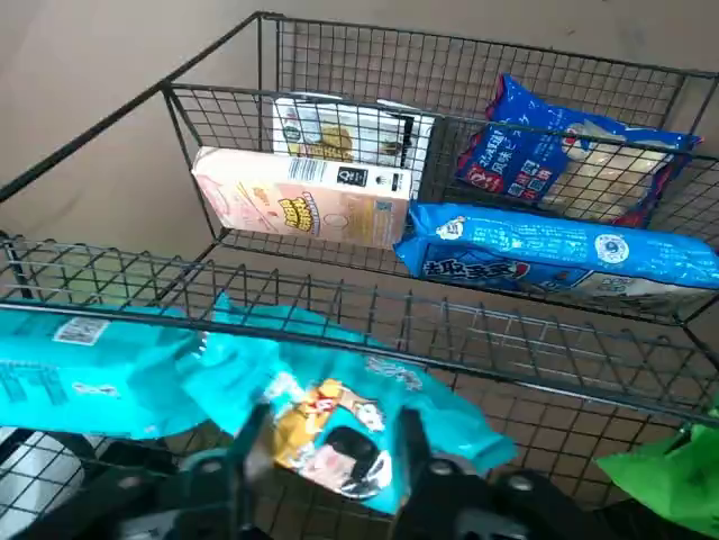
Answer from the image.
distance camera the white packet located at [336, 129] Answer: 422 millimetres.
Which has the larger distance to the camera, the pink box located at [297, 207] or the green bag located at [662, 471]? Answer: The pink box.
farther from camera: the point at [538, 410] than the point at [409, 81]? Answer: Yes.
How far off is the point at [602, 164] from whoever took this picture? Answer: 401 millimetres.
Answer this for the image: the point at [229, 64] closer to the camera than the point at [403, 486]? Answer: No.
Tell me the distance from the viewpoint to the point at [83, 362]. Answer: 152 millimetres.
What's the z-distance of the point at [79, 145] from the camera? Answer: 202 millimetres.
